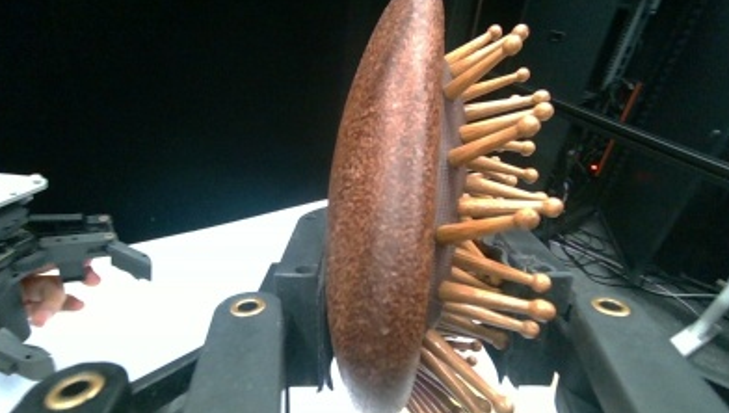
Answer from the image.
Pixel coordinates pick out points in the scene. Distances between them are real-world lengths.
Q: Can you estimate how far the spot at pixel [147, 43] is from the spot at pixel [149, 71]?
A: My estimate is 6.1 centimeters.
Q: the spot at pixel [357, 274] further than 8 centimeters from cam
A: no
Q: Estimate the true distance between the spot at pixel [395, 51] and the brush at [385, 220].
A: I'd say 3.0 centimeters.
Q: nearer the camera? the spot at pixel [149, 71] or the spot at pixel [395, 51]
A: The closer one is the spot at pixel [395, 51].
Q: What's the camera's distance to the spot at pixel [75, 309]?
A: It's about 36.7 centimeters away.
